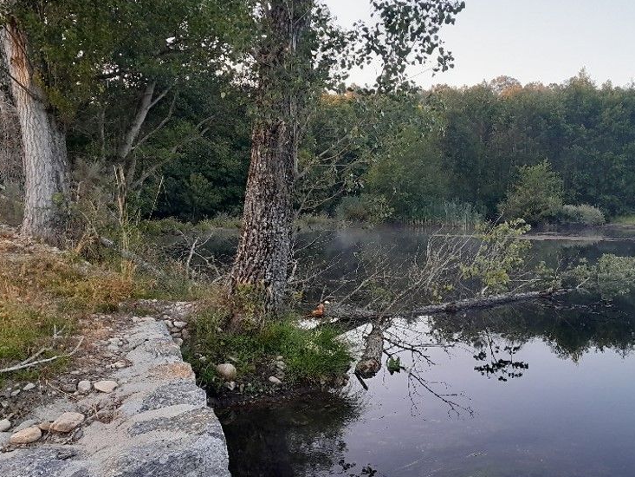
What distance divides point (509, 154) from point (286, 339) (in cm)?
3176

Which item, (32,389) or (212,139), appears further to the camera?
(212,139)

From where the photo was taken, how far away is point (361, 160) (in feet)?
25.7

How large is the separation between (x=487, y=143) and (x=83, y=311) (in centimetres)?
3340

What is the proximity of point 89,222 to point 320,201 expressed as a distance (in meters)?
3.39

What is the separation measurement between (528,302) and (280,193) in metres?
7.41

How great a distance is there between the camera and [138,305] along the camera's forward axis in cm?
655

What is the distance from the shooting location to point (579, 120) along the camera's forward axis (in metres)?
38.8

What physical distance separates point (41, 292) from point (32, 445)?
269 centimetres

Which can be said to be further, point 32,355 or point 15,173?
point 15,173

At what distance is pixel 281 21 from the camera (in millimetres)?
6751

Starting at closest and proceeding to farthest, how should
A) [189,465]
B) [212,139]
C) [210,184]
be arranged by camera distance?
1. [189,465]
2. [212,139]
3. [210,184]

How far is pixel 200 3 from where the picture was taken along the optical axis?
6429 mm

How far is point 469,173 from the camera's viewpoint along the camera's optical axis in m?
35.1

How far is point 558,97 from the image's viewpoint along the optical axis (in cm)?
3845

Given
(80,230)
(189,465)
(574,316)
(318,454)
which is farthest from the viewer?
(574,316)

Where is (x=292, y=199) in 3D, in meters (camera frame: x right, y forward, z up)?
(-0.31, 7.27, 0.48)

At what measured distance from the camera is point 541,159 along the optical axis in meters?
36.1

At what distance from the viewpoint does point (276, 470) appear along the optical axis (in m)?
5.09

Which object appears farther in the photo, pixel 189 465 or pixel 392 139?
pixel 392 139

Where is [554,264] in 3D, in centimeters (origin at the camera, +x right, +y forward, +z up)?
(686, 1686, -74)

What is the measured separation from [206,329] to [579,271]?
9.57 m

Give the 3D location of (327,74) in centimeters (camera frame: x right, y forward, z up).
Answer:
(11, 680, 189)
